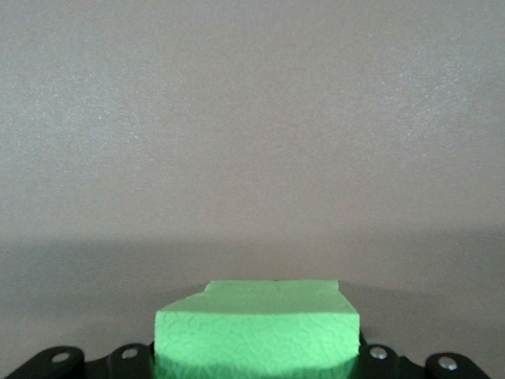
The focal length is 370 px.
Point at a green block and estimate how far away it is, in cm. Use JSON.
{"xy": [245, 346], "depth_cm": 11.0}
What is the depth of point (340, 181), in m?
0.162
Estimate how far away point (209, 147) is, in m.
0.162
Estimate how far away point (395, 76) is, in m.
0.161
